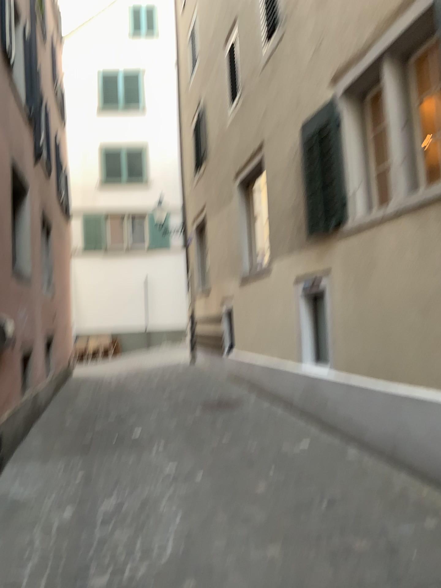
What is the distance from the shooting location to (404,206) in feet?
14.1

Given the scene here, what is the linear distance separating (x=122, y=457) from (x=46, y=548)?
1.80 m

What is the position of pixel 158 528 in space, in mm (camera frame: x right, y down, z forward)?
(-430, 1613, 3369)

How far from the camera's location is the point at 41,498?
13.0 ft

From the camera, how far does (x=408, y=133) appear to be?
14.8ft

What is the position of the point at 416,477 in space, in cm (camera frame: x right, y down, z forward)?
(159, 152, 403)

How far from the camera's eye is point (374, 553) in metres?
2.89

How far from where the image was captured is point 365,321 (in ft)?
16.1

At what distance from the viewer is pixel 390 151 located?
4586 mm

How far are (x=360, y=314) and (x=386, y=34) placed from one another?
2579 millimetres

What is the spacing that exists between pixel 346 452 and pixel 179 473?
63.8 inches

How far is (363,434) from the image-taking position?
4.89 meters

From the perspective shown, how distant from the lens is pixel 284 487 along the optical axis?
13.0 feet

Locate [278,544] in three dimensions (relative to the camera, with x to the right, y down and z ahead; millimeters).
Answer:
(350, 1560, 3049)

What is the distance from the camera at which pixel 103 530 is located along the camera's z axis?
3383 mm
